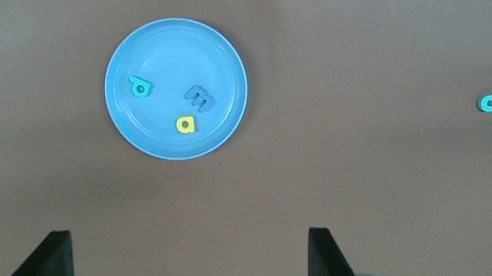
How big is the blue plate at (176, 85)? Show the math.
Actual span ~ 19.9 cm
Opposite edges: (104, 89), (247, 89)
Apparent span = 247 - 104 = 143 px
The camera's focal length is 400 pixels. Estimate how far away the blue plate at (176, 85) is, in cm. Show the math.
Depth = focal length * actual span / apparent span = 400 * 19.9 / 143 = 55.7 cm
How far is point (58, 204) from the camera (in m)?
0.602
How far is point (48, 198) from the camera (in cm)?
60.1
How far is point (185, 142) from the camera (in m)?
0.577
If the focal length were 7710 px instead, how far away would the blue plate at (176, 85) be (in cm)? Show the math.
Depth = focal length * actual span / apparent span = 7710 * 19.9 / 143 = 1072.9 cm
